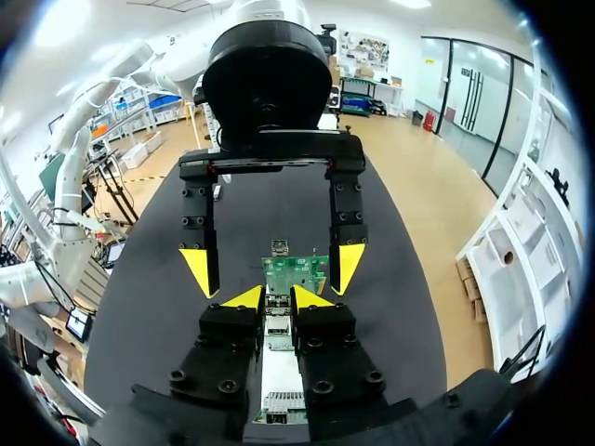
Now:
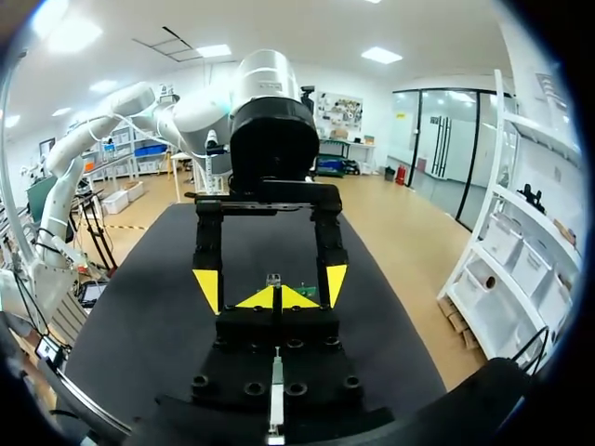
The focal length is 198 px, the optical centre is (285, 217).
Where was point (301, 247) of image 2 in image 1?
[321, 194]
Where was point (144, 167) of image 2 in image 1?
[161, 117]
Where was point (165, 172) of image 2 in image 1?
[183, 118]
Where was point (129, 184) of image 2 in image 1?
[147, 136]
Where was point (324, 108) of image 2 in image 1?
[348, 46]
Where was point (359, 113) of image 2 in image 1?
[385, 54]
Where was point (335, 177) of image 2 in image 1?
[360, 117]
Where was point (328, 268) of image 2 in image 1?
[341, 248]
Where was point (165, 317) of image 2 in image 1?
[178, 276]
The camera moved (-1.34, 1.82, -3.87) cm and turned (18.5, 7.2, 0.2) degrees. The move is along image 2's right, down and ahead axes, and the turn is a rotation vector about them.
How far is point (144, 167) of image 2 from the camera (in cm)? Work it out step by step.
Same point in image 1: (161, 117)
Lens distortion: too large to triangulate
Estimated depth ≈ 385.5 cm
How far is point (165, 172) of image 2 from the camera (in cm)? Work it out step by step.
Same point in image 1: (183, 118)
Lens distortion: too large to triangulate
Estimated depth ≈ 390.9 cm
